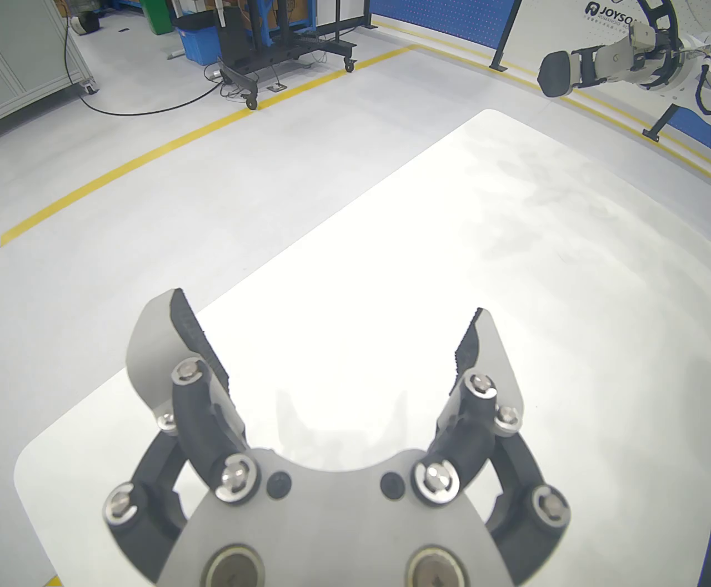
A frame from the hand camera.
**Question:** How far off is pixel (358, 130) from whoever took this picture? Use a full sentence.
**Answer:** From where the picture was taken, pixel (358, 130) is about 5.4 feet away.

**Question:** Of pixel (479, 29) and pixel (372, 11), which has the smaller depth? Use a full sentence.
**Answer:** Of pixel (372, 11) and pixel (479, 29), the one nearer the lens is pixel (479, 29).

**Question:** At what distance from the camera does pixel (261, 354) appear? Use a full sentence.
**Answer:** Seen from the camera, pixel (261, 354) lies at a depth of 0.9 feet.

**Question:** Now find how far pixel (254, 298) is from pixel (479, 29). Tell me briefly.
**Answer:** Straight-line distance, pixel (479, 29) to pixel (254, 298): 10.9 feet.

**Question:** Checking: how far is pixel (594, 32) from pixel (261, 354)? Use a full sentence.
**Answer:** Measured point to point, pixel (594, 32) and pixel (261, 354) are 10.5 feet apart.

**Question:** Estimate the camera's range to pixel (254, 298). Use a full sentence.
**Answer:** Seen from the camera, pixel (254, 298) lies at a depth of 1.0 feet.

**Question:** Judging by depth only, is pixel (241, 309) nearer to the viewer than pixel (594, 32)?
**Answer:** Yes

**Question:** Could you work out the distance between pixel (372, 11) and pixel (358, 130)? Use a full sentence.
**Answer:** The vector from pixel (372, 11) to pixel (358, 130) has a length of 7.5 feet.

